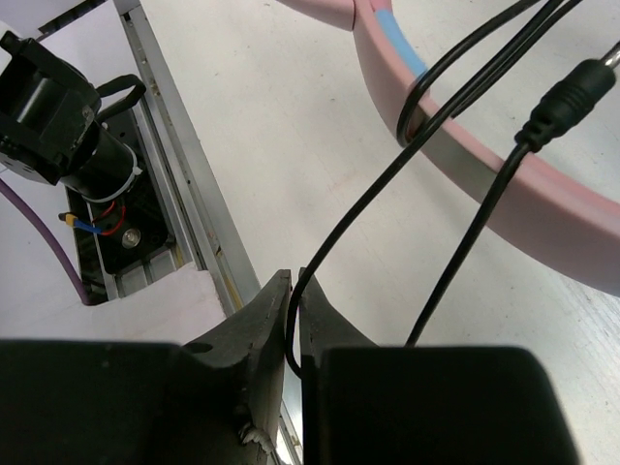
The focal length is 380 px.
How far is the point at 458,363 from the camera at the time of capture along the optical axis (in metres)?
0.034

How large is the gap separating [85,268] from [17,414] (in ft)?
1.236

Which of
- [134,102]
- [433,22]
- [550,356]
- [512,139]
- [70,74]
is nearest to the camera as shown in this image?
[550,356]

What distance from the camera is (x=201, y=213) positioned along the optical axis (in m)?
0.359

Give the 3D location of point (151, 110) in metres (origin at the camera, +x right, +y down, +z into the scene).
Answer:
(-0.180, -0.145, 0.427)

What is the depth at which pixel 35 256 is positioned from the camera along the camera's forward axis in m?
0.385

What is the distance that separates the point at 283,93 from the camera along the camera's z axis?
37.5 centimetres

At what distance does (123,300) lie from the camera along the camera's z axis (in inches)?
13.21

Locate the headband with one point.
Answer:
(544, 219)

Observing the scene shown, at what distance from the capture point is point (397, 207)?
0.302m

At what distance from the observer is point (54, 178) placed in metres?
0.295

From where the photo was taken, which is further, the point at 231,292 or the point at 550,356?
the point at 231,292

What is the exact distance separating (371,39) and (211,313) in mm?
260

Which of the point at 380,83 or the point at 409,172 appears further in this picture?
the point at 409,172

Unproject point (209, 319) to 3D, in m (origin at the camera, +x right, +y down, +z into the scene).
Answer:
(-0.082, 0.066, 0.307)

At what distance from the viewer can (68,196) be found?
398 millimetres

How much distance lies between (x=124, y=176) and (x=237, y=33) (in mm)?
208

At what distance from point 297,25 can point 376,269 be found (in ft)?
0.933
